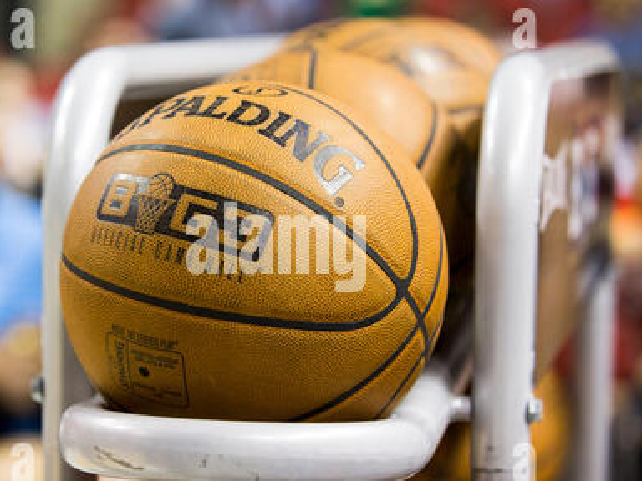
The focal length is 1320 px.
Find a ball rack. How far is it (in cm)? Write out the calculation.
Location: (428, 396)
Edges: (47, 306), (609, 316)
Apparent size = √((609 - 47)² + (316 - 306)²) = 562 px
Actual size ≈ 39.3 cm
Depth = focal length · actual size / apparent size = 1320 · 39.3 / 562 = 92.3 cm
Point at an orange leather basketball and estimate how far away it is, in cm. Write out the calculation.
Location: (248, 299)
Edges: (64, 253), (445, 269)
Apparent size = √((445 - 64)² + (269 - 253)²) = 381 px
Actual size ≈ 23.6 cm
Depth = focal length · actual size / apparent size = 1320 · 23.6 / 381 = 81.8 cm
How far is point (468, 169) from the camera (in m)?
1.003
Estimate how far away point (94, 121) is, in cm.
98.8
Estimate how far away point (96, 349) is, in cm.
84.1
